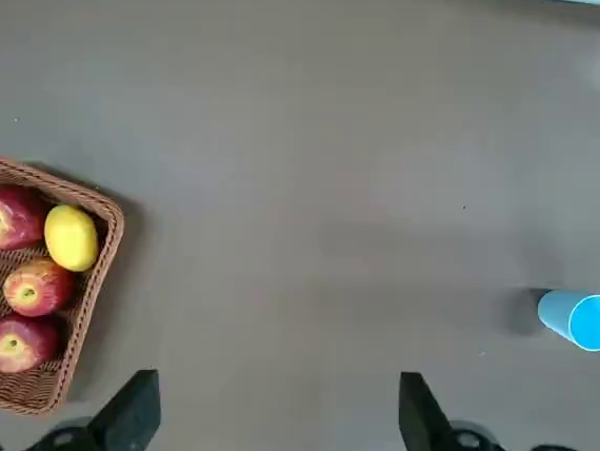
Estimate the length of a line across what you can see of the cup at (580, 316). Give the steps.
Physical span ≈ 7.1 cm
Edges: (576, 345), (584, 293)
Span in pixels = √((584 - 576)² + (345 - 293)²) = 53 px
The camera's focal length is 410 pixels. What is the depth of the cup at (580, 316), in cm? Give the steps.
Depth = focal length · physical span / span in pixels = 410 · 7.1 / 53 = 54.9 cm
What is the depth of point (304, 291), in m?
0.589
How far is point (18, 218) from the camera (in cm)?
47.5
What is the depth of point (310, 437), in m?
0.612
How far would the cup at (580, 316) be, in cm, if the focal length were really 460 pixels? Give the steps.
Depth = focal length · physical span / span in pixels = 460 · 7.1 / 53 = 61.6 cm
